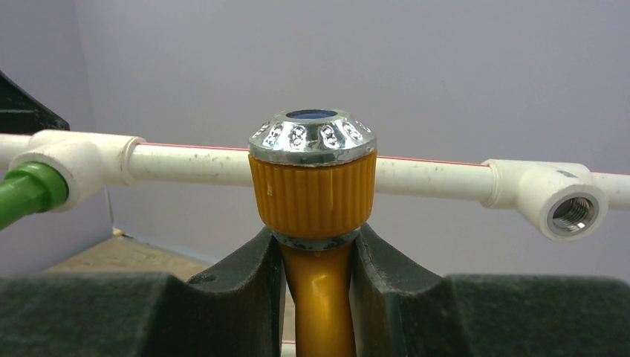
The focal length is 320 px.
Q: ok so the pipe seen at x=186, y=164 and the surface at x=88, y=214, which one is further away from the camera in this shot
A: The surface at x=88, y=214
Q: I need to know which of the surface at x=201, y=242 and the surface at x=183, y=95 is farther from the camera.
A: The surface at x=201, y=242
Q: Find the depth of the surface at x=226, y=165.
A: 0.200 metres
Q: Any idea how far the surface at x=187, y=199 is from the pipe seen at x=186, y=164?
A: 0.583 metres
